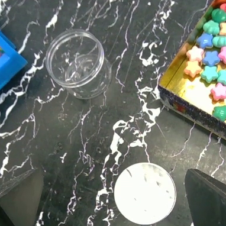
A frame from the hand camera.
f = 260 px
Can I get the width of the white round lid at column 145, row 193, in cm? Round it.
About 8 cm
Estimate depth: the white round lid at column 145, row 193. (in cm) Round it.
About 35 cm
